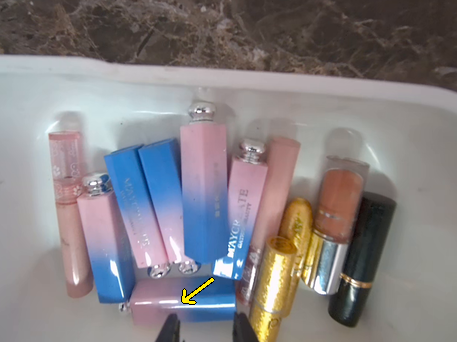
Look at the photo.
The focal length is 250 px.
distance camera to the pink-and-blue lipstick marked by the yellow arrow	0.16 meters
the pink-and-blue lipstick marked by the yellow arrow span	0.07 meters
